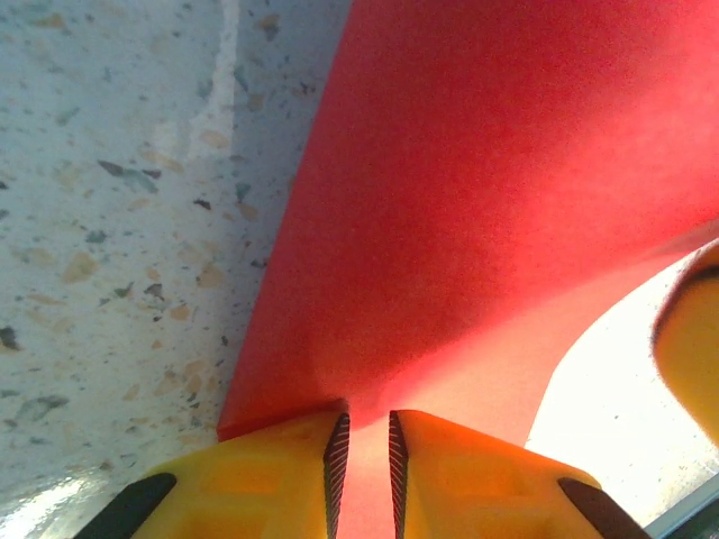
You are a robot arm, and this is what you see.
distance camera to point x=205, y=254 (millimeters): 62
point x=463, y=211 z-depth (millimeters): 80
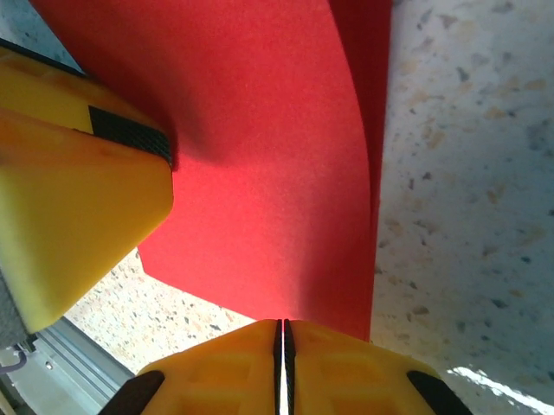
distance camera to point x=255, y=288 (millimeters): 105
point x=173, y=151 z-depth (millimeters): 98
